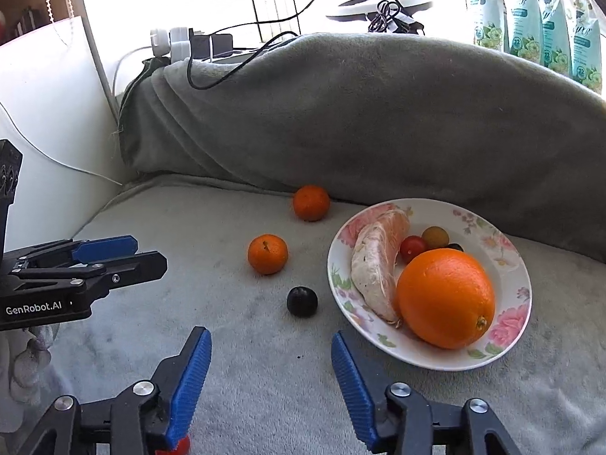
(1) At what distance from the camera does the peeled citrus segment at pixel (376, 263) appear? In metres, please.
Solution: 0.191
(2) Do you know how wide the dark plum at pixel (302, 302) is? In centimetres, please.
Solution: 2.4
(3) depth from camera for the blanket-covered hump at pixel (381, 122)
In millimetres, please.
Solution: 229
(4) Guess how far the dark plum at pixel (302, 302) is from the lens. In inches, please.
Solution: 8.4
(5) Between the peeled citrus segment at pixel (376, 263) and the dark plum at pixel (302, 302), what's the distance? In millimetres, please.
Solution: 63
